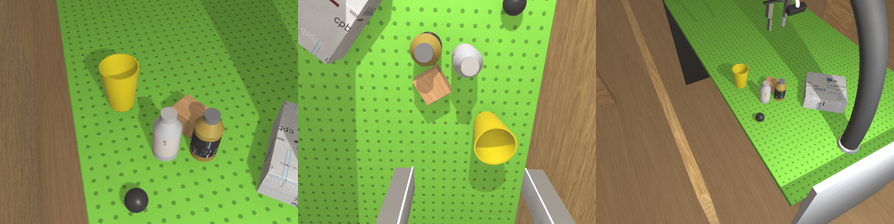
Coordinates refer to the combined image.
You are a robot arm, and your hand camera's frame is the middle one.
[request] Taking the cup at pixel (x=492, y=140) as the closer one, how much farther is the point at (x=478, y=192)?
A: 0.06m B: 0.04m C: 0.10m
[reply] C: 0.10m
[request] Range to the bottle at pixel (x=426, y=49)?
A: 0.17m B: 0.36m C: 0.04m D: 0.08m
[reply] B: 0.36m
[request] camera to the cube at pixel (x=432, y=85) distance pls
A: 0.66m B: 0.44m
[reply] B: 0.44m
[request] closer to camera: the ball at pixel (x=514, y=6) or the point at (x=319, y=164)?
A: the ball at pixel (x=514, y=6) B: the point at (x=319, y=164)
[reply] A: the ball at pixel (x=514, y=6)
[request] Does the point at (x=584, y=124) appear closer to the camera than the point at (x=482, y=180) in this picture?
A: Yes B: No
[reply] B: No
[request] Give the depth of the point at (x=468, y=114) relative to the camera.
A: 0.52m B: 1.06m
[reply] A: 0.52m
[request] Checking: how far is the cup at pixel (x=492, y=140) from the ball at pixel (x=514, y=6)?
A: 0.14m B: 0.27m C: 0.07m
[reply] B: 0.27m
